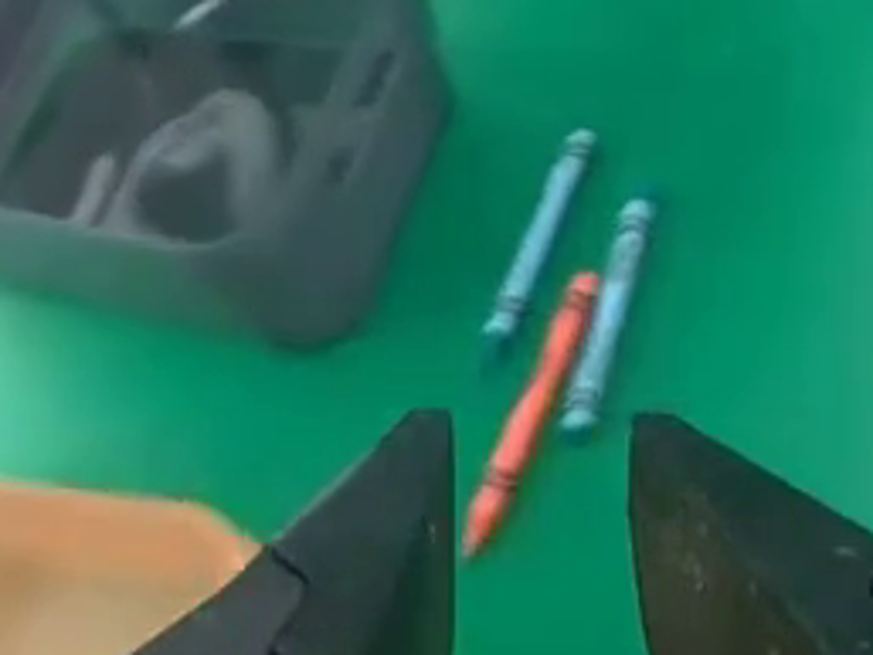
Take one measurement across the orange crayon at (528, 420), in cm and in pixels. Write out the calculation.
True span ≈ 9.0 cm
Edge pixels: (469, 550), (593, 279)
Span in pixels = √((593 − 469)² + (550 − 279)²) = 298 px
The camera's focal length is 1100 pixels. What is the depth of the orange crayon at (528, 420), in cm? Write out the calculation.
Distance = focal length × true span / span in pixels = 1100 × 9.0 / 298 = 33.2 cm
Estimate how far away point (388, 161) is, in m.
0.36
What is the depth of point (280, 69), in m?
0.43
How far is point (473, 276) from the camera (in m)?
0.36
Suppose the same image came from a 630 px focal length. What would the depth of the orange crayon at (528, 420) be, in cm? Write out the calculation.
Distance = focal length × true span / span in pixels = 630 × 9.0 / 298 = 19.0 cm
